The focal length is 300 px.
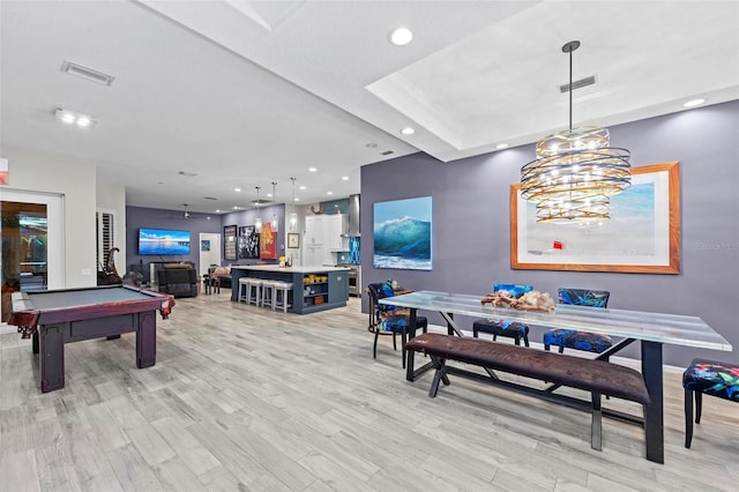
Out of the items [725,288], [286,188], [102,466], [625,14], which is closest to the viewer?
[102,466]

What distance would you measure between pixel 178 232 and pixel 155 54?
36.3 ft

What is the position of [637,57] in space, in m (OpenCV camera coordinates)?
(2.40, -1.69, 2.72)

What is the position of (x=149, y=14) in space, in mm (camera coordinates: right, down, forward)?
(-1529, -1609, 2115)

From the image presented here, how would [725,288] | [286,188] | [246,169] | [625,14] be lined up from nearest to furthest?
[625,14] < [725,288] < [246,169] < [286,188]

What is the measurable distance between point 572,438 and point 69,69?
511 centimetres

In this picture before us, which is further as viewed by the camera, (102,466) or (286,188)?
(286,188)

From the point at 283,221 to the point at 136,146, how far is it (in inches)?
226

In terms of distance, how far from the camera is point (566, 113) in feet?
11.9

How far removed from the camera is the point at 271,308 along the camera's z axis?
22.6 feet

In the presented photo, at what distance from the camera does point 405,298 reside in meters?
3.31

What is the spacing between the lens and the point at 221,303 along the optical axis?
25.3 feet

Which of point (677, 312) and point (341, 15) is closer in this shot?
point (341, 15)

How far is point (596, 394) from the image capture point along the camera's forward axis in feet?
6.84

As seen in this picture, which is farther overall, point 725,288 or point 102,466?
point 725,288

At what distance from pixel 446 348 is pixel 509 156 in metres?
3.08

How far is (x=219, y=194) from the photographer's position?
8.88 m

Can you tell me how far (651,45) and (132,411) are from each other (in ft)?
17.3

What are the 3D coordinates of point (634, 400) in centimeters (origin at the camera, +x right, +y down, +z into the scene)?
(160, 93, 184)

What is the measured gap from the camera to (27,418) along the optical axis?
235cm

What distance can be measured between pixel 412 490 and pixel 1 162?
7.13 meters

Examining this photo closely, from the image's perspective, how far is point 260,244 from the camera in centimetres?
1108

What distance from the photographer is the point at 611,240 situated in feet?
12.0
